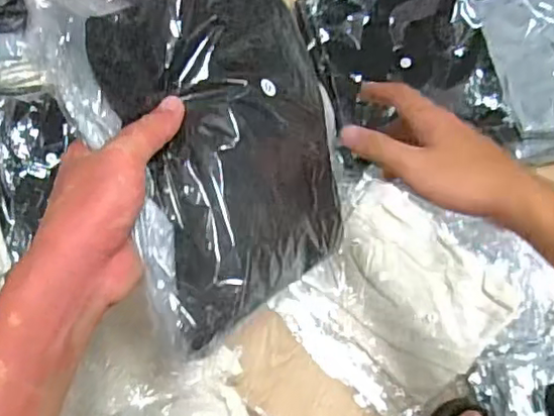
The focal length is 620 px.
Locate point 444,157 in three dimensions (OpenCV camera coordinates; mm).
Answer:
(115, -36, 447)

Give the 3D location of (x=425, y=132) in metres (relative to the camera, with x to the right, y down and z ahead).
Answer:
(0.105, -0.054, 0.461)

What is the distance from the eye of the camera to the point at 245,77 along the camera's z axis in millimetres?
412

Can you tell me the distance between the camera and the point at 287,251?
42.6 cm

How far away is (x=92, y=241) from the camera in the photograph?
1.055 ft

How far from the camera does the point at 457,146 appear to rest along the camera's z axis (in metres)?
0.447

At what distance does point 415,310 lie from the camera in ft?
2.540

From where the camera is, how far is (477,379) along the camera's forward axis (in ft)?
2.497

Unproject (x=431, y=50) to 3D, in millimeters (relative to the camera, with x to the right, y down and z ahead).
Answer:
(190, -196, 796)

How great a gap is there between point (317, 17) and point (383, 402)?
0.491 m

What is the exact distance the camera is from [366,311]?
0.796m

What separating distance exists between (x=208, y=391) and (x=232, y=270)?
32.2 cm

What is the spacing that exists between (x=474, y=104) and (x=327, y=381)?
387mm

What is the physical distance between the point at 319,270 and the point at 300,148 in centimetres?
37.4

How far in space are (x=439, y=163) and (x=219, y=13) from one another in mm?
183

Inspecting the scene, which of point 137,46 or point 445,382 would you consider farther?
point 445,382

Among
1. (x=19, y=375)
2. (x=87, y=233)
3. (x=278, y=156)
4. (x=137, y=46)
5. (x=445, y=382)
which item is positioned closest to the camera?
(x=19, y=375)

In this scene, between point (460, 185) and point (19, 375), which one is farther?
point (460, 185)

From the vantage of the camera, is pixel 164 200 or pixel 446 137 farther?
pixel 446 137

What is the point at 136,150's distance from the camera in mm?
346

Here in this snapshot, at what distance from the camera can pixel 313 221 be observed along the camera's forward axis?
45.4cm

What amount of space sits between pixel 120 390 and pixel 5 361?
37.9cm

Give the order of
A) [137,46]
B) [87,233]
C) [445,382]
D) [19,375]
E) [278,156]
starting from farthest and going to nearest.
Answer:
1. [445,382]
2. [278,156]
3. [137,46]
4. [87,233]
5. [19,375]
